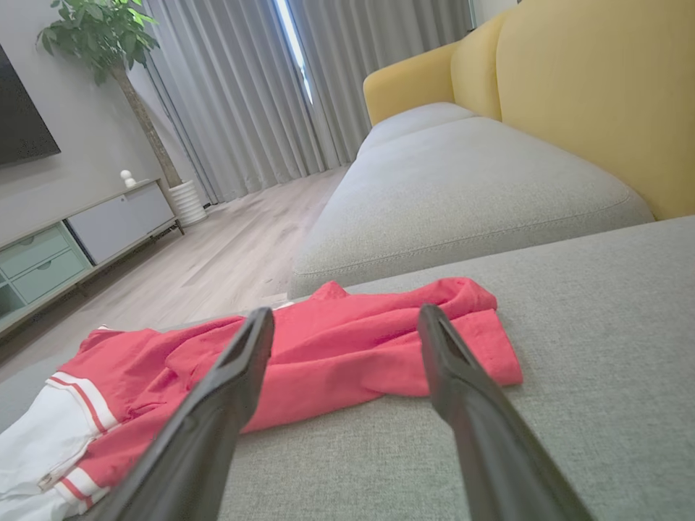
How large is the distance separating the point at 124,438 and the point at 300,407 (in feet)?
0.412

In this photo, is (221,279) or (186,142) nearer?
(221,279)

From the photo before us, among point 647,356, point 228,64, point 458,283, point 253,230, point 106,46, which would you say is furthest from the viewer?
point 228,64

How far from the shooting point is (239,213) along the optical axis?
3041 mm

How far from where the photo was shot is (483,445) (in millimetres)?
67

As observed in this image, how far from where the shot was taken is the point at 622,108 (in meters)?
0.552

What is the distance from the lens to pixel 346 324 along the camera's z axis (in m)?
0.262

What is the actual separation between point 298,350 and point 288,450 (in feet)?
0.219

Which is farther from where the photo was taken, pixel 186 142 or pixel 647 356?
pixel 186 142

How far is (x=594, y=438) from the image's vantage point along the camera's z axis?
170mm

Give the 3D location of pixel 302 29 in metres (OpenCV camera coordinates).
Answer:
(-0.381, -1.962, 3.159)

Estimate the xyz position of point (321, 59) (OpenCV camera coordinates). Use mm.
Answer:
(-233, -1746, 3236)

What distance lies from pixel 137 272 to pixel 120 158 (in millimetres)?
1169

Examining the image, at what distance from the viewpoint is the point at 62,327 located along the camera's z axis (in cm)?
178.6

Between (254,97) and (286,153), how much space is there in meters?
0.560

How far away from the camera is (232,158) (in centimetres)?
368.9

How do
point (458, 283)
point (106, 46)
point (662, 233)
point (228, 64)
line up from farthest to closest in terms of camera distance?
point (228, 64)
point (106, 46)
point (662, 233)
point (458, 283)

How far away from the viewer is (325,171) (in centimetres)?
356.2

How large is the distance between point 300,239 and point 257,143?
2137 millimetres

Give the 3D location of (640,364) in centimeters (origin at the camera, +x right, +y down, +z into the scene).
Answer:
(17.0, 6.0, 20.1)

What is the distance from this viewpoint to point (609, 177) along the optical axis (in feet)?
1.744

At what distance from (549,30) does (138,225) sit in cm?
255.6

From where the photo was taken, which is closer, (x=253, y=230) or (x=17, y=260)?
(x=17, y=260)
